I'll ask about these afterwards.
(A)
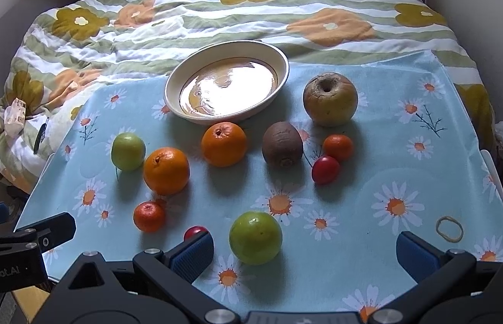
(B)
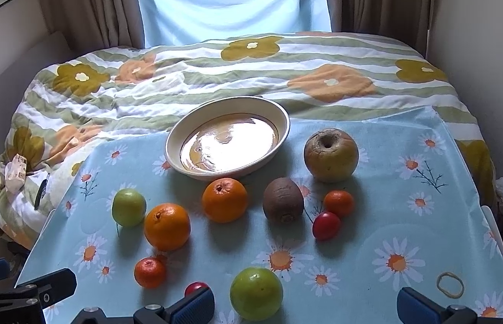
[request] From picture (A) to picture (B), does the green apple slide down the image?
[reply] yes
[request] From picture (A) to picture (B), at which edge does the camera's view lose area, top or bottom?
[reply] bottom
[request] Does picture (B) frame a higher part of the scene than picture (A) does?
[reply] yes
